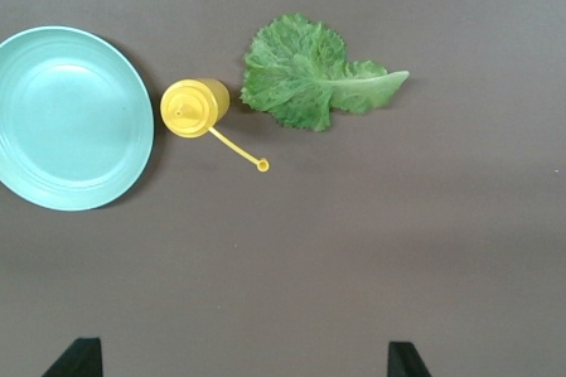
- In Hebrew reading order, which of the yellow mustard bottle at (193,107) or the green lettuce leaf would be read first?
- the green lettuce leaf
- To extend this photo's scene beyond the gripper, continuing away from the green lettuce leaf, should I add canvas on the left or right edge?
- left
